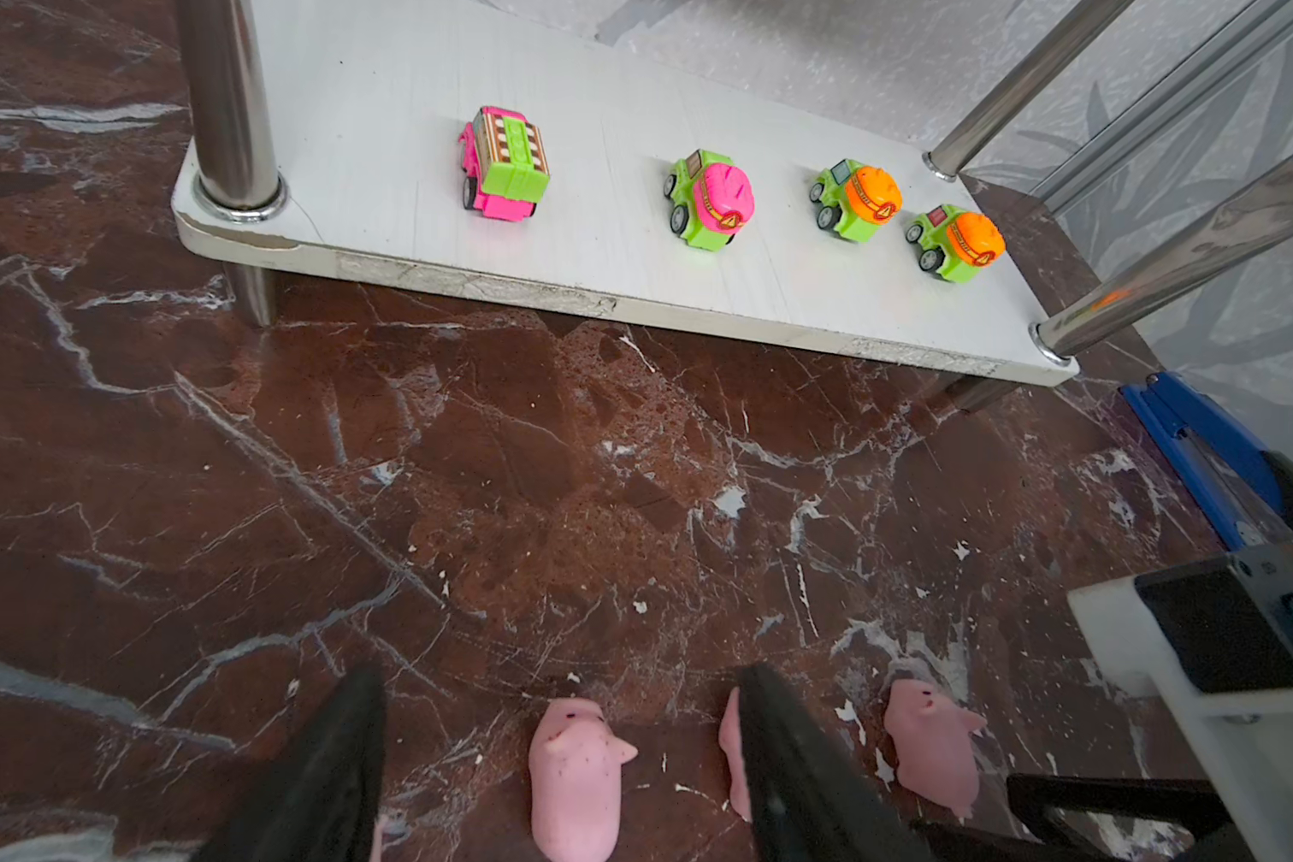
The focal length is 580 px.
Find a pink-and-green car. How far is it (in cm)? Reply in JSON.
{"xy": [506, 168], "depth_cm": 22.3}
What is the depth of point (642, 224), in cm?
28.6
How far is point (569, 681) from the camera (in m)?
0.23
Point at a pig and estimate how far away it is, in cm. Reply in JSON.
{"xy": [575, 756], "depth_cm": 19.2}
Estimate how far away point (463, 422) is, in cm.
27.0
